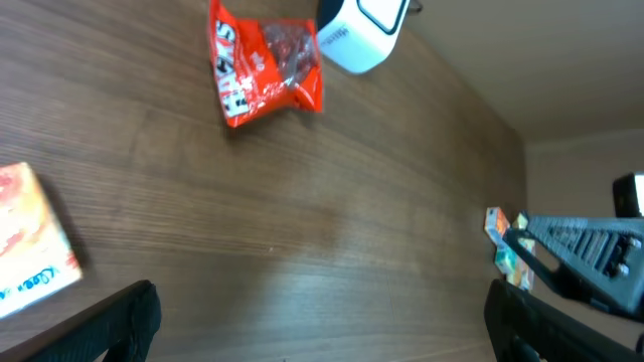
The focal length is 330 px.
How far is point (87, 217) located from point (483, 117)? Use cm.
73.2
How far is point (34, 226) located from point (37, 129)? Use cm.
6.7
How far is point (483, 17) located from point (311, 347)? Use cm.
53.9
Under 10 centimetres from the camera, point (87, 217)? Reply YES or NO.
NO
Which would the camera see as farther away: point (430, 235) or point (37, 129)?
point (430, 235)
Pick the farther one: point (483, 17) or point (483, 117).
point (483, 117)
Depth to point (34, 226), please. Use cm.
17.8
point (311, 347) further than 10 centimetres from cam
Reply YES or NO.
YES
